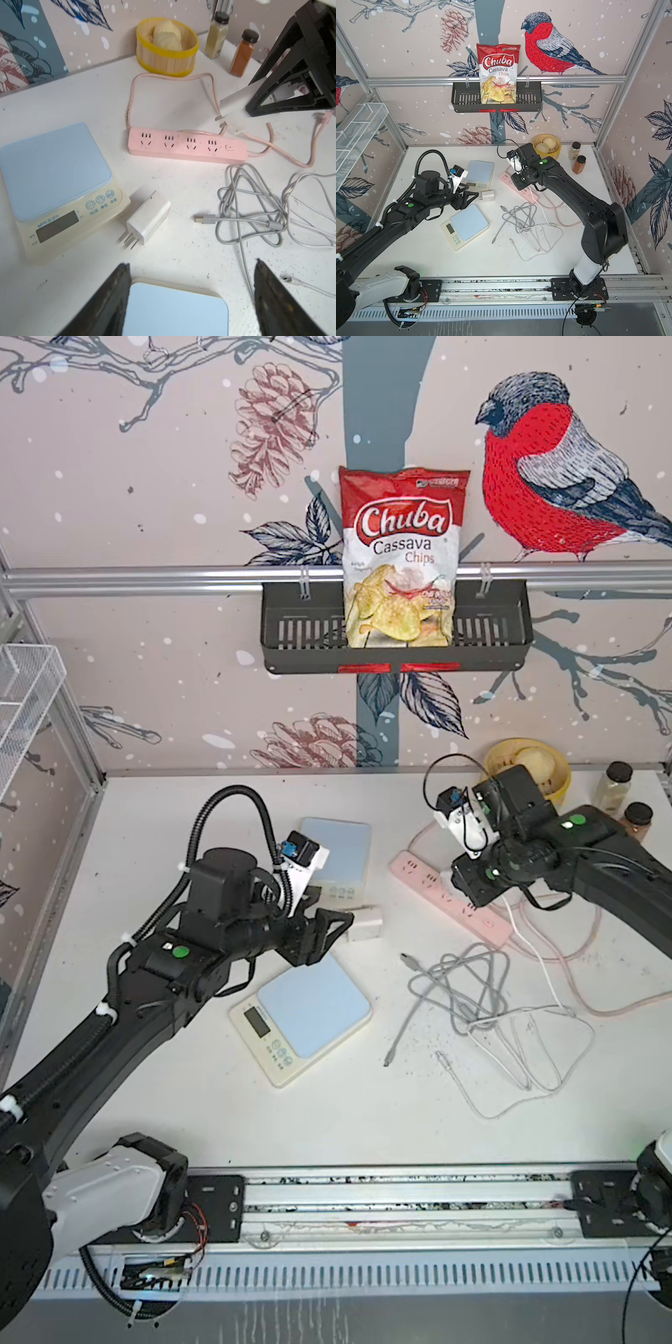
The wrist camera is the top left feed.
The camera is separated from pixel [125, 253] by twenty-eight centimetres.
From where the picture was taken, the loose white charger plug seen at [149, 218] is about twenty-five centimetres away.
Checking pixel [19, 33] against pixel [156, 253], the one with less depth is pixel [156, 253].
